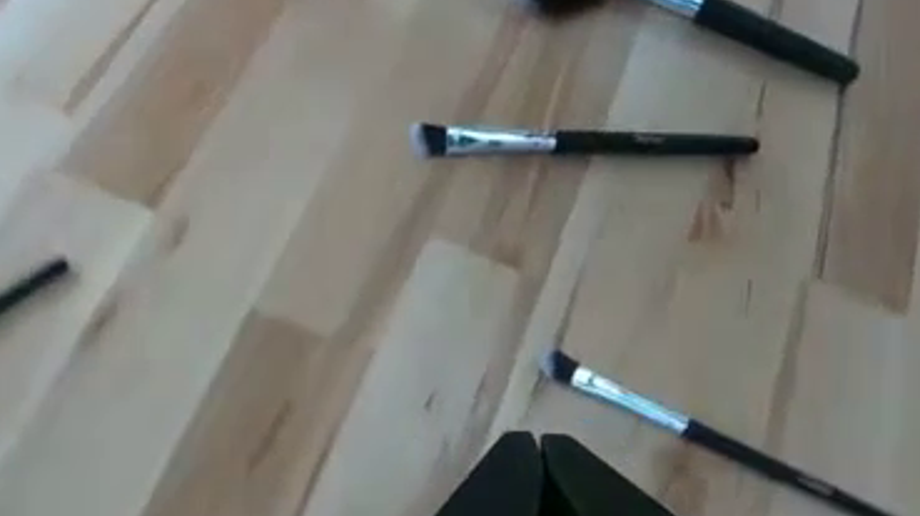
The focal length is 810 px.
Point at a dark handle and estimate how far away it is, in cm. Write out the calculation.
Location: (726, 18)
Opposite edges: (704, 8), (857, 75)
Span in pixels = sqrt((857 - 704)**2 + (75 - 8)**2) = 167 px
Real span ~ 7.0 cm
Distance = focal length * real span / span in pixels = 810 * 7.0 / 167 = 34.0 cm
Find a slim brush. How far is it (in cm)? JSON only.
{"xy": [564, 370], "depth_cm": 27.0}
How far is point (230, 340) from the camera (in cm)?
26.0
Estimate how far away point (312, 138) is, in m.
0.292
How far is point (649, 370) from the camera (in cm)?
27.8
